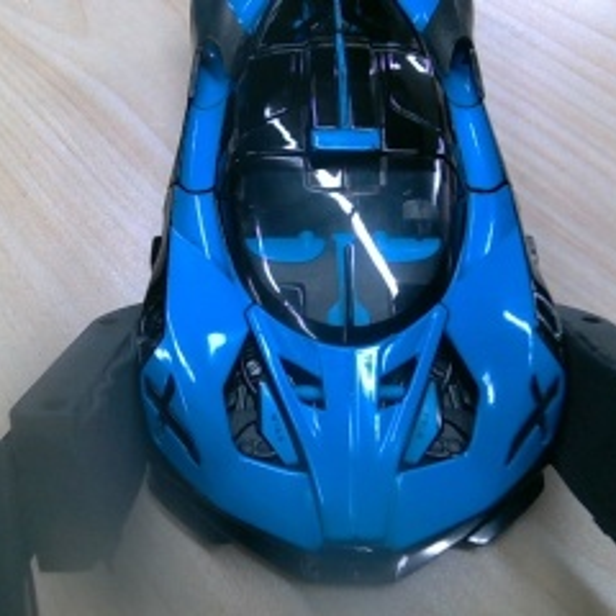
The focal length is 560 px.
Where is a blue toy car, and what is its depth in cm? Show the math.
Location: (350, 327)
Opposite edges: (150, 290), (542, 290)
Span in the image = 542 - 150 = 392 px
Physical span ~ 6.4 cm
Depth = focal length * physical span / span in the image = 560 * 6.4 / 392 = 9.1 cm
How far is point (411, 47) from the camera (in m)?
0.11
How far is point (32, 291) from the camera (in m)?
0.12
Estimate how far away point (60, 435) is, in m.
0.06
